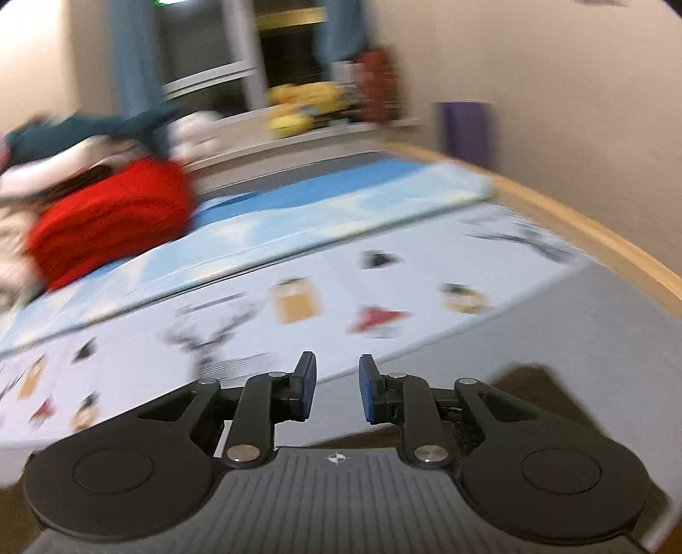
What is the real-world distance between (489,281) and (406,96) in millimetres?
1125

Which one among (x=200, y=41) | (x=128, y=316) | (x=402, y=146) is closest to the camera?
(x=128, y=316)

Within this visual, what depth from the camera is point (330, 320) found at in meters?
0.46

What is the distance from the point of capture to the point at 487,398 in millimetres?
80

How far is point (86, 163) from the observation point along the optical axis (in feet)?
2.20

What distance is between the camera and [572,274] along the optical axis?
445 millimetres

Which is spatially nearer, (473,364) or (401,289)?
(473,364)

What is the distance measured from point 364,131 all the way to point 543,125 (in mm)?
766

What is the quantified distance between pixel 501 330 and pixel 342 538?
16.12 inches

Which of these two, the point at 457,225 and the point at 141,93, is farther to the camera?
the point at 141,93

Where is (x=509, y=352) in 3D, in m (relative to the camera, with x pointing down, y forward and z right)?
(0.080, 0.353, 0.209)

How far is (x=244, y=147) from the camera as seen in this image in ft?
4.00

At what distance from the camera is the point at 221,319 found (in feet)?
1.65

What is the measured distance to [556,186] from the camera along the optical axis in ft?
2.94

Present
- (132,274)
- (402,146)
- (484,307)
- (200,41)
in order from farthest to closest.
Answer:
(200,41) → (402,146) → (132,274) → (484,307)

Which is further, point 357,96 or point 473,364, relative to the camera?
point 357,96

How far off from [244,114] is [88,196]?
1424mm

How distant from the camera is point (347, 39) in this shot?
138.7 cm

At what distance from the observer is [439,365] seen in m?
0.36

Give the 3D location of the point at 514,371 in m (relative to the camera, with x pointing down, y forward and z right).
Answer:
(0.099, 0.329, 0.204)

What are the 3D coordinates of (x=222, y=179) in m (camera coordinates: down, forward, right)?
(-0.468, 1.234, -0.515)

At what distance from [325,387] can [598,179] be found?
100.2 centimetres

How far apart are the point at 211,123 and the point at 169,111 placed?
0.49 m
